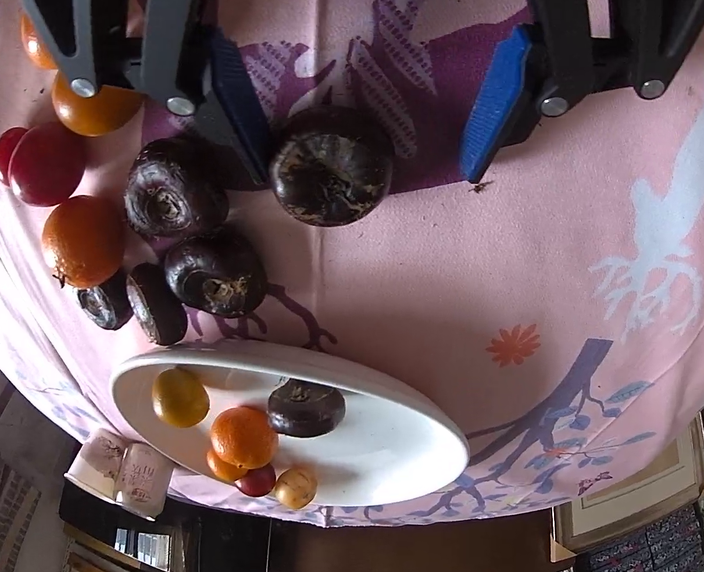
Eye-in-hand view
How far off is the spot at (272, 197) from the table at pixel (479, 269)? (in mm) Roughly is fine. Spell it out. ninety-two millimetres
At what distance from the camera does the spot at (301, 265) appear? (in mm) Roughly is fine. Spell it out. one hundred fifty-six millimetres
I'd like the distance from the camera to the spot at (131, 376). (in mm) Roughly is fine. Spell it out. one hundred ninety millimetres
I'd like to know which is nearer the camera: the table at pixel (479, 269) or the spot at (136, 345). the table at pixel (479, 269)
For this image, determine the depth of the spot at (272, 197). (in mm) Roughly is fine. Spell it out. one hundred thirty-six millimetres
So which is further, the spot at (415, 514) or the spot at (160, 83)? the spot at (415, 514)
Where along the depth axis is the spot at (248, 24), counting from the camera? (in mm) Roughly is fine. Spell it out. ninety-one millimetres
